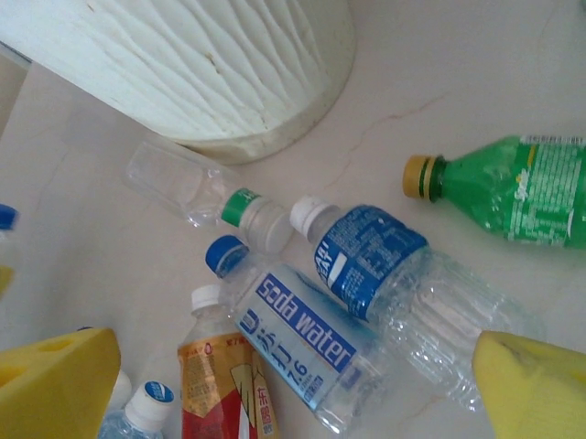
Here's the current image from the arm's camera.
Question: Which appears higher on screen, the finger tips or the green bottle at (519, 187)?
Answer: the green bottle at (519, 187)

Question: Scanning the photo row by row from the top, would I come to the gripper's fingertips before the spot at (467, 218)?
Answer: no

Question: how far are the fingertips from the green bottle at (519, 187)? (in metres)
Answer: ~0.159 m

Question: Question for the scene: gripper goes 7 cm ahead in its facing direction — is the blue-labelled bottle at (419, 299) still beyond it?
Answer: yes

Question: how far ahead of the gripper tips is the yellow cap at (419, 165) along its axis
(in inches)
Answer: ~6.3 in

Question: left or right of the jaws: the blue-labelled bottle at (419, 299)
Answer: right

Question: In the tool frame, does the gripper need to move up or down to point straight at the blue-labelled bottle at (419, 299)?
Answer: down

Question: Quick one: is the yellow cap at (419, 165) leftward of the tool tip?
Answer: no

